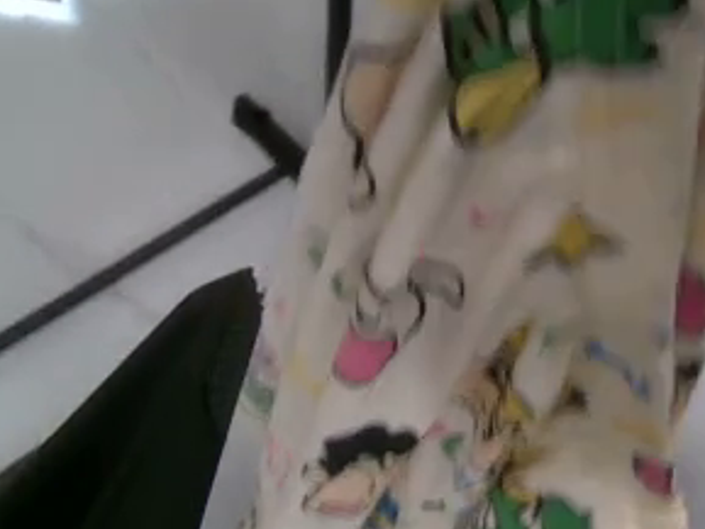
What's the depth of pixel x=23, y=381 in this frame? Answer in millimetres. 961 mm.
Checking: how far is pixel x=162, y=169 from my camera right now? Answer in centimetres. 113.4 cm.
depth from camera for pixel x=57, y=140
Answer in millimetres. 1145 mm.
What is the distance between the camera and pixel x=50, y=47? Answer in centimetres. 122.2 cm.
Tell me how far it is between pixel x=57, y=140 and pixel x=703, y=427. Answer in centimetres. 93.8 cm.
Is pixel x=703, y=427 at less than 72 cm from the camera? No.
